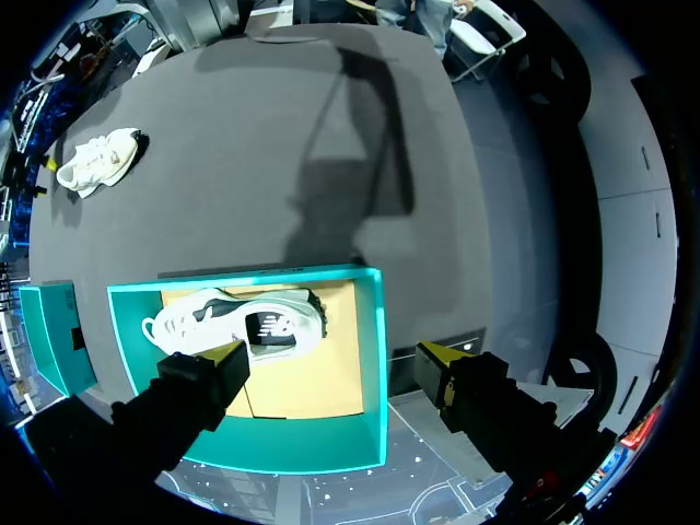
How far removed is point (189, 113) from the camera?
0.331 m

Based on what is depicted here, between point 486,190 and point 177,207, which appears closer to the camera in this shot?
point 177,207

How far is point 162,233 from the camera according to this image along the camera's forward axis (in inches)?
13.17

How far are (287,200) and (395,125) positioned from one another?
0.817 feet

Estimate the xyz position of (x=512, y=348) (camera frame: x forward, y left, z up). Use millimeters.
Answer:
(1311, -1285, -655)

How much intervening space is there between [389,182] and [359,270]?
0.710 ft

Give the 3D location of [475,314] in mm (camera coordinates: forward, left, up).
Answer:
(402, -267, -106)

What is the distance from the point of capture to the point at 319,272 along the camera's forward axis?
227 mm

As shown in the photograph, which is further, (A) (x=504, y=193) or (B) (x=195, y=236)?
(A) (x=504, y=193)

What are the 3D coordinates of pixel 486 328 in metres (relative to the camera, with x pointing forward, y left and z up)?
(0.407, -0.304, -0.142)

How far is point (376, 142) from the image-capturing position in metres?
0.374

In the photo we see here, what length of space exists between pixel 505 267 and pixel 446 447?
60.02 inches

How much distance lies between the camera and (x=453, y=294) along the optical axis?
15.54 inches

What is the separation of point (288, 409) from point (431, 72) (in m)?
0.790

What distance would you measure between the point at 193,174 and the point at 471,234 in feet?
1.769

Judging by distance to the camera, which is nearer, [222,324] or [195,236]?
[222,324]

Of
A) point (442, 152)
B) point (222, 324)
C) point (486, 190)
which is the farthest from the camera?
point (486, 190)

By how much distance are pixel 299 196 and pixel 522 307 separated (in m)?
1.767

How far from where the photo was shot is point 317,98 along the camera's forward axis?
36.0cm

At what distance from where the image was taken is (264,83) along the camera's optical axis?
13.65 inches

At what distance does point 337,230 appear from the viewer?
1.211 feet

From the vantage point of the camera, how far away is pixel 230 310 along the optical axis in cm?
27.2

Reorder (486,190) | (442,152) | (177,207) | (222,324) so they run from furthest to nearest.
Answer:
(486,190)
(442,152)
(177,207)
(222,324)
